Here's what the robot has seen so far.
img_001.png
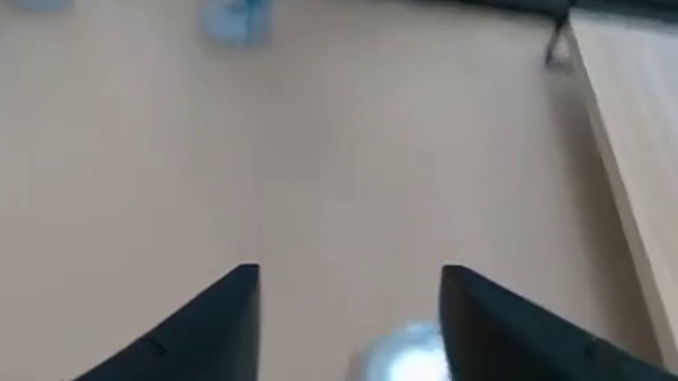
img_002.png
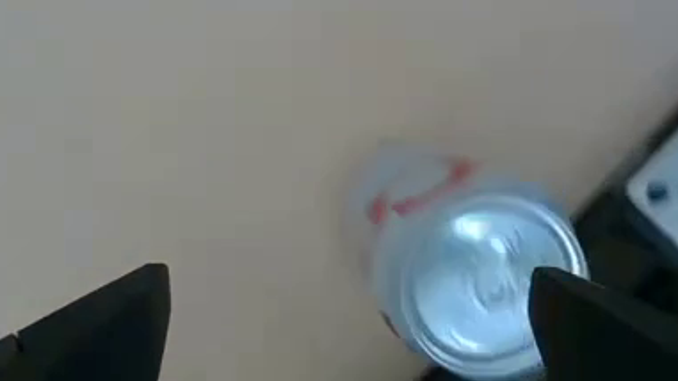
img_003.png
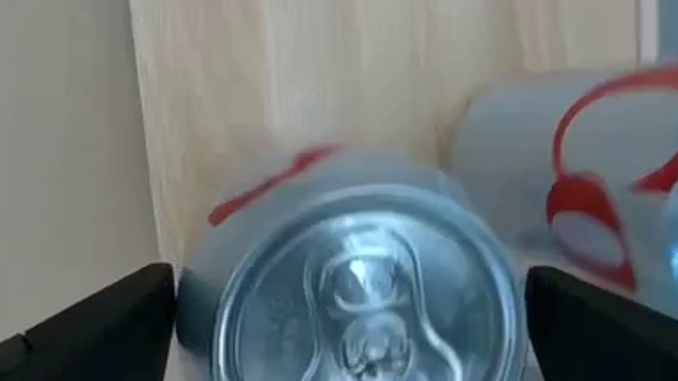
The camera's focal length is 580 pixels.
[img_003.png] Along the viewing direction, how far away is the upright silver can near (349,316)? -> 91 mm.
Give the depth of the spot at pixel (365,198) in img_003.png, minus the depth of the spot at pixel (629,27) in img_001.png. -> -378 mm.
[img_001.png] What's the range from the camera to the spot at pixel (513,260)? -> 354 mm.
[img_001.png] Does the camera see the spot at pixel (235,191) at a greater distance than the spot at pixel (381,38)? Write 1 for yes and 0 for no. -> 0
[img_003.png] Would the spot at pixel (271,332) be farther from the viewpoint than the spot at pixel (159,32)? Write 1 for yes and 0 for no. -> 0
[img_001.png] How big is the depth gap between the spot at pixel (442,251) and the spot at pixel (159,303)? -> 54 mm.
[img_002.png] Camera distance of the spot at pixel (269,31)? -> 218 mm.
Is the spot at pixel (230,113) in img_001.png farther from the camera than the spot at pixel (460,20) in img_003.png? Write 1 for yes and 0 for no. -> 1
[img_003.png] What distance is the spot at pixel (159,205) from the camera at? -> 198 mm.
